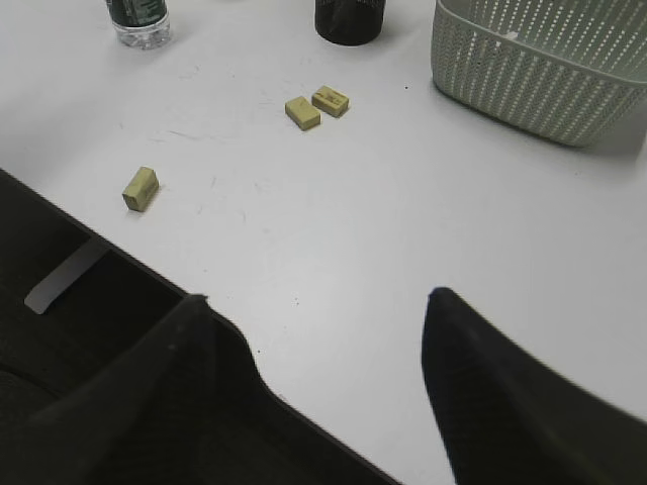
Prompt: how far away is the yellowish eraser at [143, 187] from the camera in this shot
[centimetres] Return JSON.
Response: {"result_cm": 41}

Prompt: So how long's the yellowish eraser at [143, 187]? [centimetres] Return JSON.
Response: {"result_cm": 4}

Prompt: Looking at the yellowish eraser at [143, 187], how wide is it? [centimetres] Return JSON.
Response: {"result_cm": 2}

